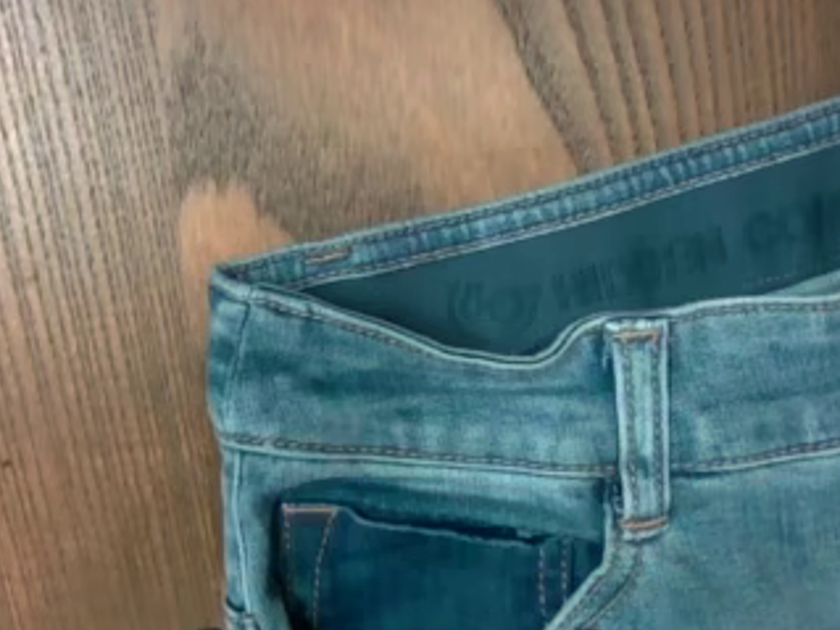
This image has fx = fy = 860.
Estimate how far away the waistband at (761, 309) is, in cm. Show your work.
True size ≈ 7.6 cm
Opposite edges: (712, 137), (802, 451)
Apparent size = sqrt((802 - 712)^2 + (451 - 137)^2) = 327 px
Distance from the camera = focal length * true size / apparent size = 860 * 7.6 / 327 = 20.0 cm
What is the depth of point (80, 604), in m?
0.225
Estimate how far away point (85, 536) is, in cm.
22.1
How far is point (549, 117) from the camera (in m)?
0.199
